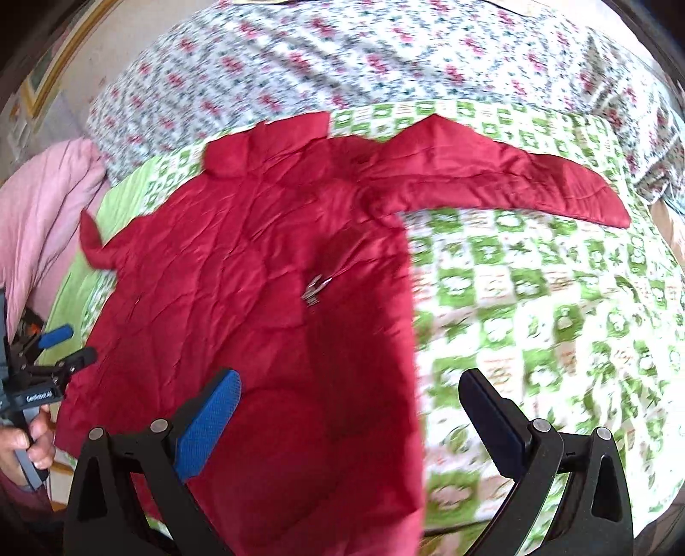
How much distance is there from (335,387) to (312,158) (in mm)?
356

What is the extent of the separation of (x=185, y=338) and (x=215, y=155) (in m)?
0.391

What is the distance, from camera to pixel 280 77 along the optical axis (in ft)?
1.256

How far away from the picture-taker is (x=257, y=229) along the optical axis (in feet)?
1.059

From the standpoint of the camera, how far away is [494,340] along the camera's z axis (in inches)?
7.62

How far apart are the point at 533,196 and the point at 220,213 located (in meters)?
0.443

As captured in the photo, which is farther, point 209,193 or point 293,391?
point 209,193

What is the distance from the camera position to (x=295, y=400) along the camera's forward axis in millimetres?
183

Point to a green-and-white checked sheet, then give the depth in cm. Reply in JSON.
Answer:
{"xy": [535, 308], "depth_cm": 19.8}

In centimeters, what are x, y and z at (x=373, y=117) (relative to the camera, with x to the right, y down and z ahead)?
(5.1, -33.9, 42.3)

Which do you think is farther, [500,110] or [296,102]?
[296,102]

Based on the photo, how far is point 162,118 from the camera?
42.5 cm

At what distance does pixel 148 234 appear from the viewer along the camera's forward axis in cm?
36.2

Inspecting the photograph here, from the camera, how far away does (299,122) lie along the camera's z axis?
407 mm

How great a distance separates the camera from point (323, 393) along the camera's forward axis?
18.4 centimetres

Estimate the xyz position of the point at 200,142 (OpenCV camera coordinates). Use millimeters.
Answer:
(-373, -381, 506)

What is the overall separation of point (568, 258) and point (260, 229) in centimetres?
38.0

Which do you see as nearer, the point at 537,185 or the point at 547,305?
the point at 547,305
